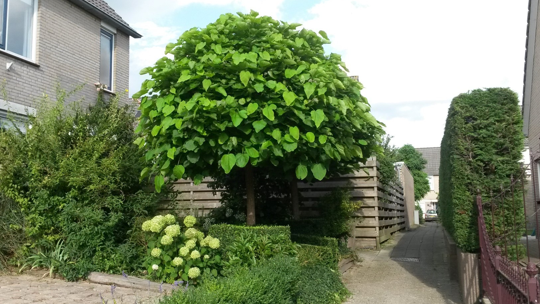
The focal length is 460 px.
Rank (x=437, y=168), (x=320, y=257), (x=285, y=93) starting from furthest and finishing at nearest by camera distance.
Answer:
1. (x=437, y=168)
2. (x=320, y=257)
3. (x=285, y=93)

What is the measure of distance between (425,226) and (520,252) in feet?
63.2

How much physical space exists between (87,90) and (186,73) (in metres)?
7.59

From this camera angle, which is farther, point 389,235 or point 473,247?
point 389,235

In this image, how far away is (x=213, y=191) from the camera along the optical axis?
9.59m

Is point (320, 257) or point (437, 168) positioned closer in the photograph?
point (320, 257)

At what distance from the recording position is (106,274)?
651 cm

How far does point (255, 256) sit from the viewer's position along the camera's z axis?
20.5ft

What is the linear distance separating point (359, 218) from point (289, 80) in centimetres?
581

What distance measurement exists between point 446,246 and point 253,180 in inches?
289

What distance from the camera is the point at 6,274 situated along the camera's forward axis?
6517 mm

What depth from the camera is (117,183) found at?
7417 millimetres

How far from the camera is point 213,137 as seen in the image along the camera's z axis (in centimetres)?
599

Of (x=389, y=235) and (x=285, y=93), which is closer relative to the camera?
(x=285, y=93)

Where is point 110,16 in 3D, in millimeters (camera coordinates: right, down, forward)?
(-4540, -3847, 13131)

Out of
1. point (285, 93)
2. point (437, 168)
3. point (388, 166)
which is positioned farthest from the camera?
point (437, 168)

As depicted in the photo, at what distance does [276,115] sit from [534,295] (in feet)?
11.5

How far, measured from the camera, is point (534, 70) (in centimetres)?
1453

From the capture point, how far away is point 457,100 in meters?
7.07

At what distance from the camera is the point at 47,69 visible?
11.1 m

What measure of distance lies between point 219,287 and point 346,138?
304 centimetres

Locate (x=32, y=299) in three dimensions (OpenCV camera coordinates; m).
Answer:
(-2.72, 1.69, 5.20)

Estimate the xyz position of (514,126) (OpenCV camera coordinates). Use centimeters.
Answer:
(341, -35, 660)
